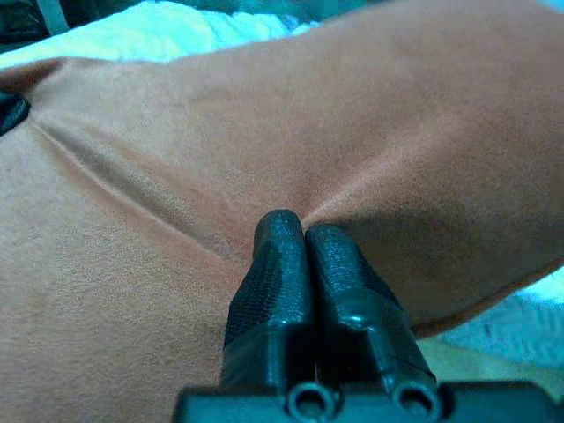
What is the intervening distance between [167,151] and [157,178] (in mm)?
14

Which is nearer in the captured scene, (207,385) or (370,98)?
(207,385)

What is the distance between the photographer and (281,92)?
0.450ft

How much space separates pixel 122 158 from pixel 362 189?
0.094 m

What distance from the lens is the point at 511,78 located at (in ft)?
0.414

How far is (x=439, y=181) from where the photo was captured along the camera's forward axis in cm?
10.4

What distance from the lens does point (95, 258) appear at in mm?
113

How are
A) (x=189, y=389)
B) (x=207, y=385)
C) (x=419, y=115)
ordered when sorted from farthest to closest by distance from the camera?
1. (x=419, y=115)
2. (x=207, y=385)
3. (x=189, y=389)

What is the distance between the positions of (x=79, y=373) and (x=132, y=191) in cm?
6.0

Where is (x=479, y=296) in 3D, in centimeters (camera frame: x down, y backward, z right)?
(2.7, -10.9, 6.1)

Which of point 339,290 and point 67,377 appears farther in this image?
point 67,377

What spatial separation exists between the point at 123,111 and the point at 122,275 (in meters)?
0.085

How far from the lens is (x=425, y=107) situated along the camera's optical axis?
0.397 ft

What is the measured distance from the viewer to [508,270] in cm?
10.8

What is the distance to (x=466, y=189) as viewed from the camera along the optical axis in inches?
4.11

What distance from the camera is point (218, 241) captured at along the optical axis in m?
0.110

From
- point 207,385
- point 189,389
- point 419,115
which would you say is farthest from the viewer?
point 419,115

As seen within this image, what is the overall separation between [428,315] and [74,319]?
10.4 centimetres

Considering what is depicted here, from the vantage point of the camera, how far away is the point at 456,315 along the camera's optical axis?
0.356 feet

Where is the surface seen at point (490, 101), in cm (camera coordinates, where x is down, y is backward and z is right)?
(-3.7, -12.1, 7.2)

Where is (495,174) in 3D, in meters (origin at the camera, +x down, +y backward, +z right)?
(-0.010, -0.108, 0.065)

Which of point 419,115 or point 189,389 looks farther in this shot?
point 419,115
